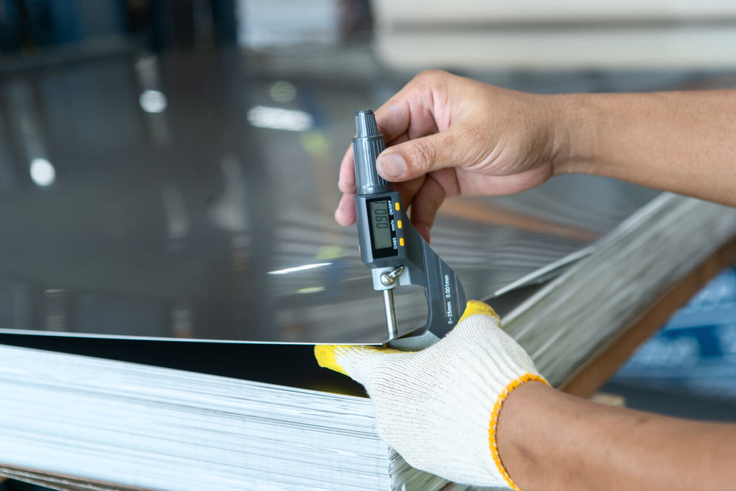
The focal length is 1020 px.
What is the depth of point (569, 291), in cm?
77.7
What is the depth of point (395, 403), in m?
0.60
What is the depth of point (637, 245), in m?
0.86
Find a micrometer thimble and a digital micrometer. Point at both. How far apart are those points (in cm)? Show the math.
Micrometer thimble: pixel (368, 154), depth: about 66.3 cm
Digital micrometer: pixel (399, 247), depth: about 65.5 cm
Difference across the image: about 6.4 cm
Depth difference = 66.3 - 65.5 = 0.8 cm
Distance = sqrt(difference across the image^2 + depth difference^2) = sqrt(6.4^2 + 0.8^2) = 6.4 cm
